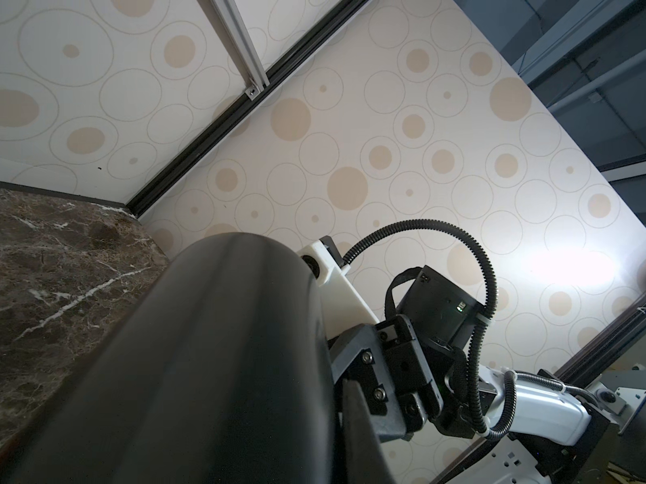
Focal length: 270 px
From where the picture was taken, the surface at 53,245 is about 40.6 centimeters away.
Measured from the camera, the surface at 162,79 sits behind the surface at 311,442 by 44.3 centimeters.
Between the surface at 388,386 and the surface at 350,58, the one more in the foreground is the surface at 388,386.
